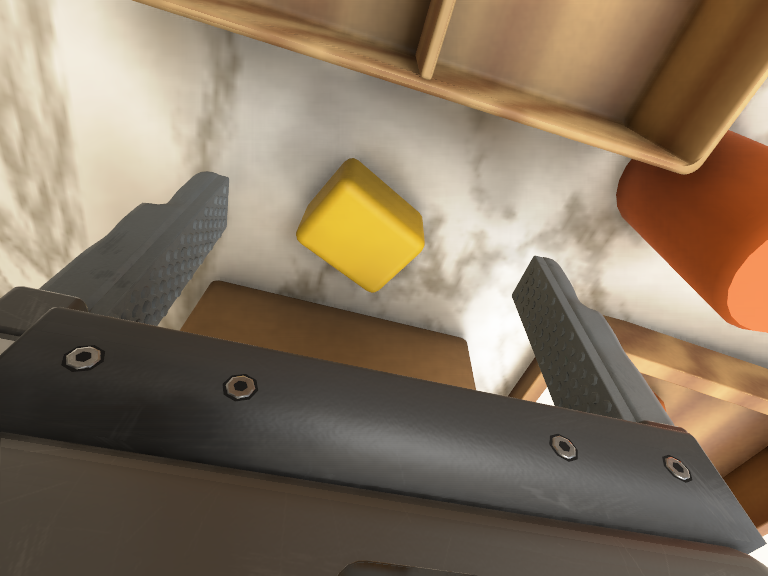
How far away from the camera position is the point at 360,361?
0.178m

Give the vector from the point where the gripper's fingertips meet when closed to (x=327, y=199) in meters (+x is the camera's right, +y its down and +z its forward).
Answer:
(-0.019, -0.013, -0.010)

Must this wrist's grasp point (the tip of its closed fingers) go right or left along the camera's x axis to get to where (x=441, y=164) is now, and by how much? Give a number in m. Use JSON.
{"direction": "right", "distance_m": 0.023}

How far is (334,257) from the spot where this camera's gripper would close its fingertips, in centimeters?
1.9

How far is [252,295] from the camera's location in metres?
0.192

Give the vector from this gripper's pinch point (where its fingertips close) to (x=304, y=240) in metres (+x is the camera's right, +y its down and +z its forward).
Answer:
(-0.028, 0.000, -0.002)

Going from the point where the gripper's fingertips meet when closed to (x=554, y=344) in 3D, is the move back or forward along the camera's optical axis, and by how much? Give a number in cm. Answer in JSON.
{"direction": "back", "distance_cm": 2.5}

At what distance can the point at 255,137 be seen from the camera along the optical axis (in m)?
0.157

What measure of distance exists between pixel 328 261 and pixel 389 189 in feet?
0.121

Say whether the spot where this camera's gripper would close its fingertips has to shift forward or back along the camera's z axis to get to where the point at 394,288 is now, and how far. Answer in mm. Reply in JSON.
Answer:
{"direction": "forward", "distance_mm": 44}

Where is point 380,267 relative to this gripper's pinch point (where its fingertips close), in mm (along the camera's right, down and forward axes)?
(-1, 10, 4)

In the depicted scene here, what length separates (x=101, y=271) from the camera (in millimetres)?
86

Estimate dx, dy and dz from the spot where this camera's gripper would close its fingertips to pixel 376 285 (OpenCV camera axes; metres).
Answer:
(-0.002, 0.016, 0.009)

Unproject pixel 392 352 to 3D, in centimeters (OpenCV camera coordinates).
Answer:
(0.4, 2.9, 18.8)

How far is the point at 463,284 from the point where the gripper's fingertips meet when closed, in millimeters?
58

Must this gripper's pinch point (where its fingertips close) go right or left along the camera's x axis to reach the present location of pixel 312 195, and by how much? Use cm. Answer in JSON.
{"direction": "left", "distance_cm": 2.9}

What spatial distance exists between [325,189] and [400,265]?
0.130 ft

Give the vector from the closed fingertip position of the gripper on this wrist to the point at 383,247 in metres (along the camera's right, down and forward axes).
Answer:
(0.000, 0.002, -0.001)

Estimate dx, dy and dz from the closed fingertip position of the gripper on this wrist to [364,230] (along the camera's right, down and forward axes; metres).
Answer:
(-0.006, -0.003, -0.005)

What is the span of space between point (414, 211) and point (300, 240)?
0.154 feet
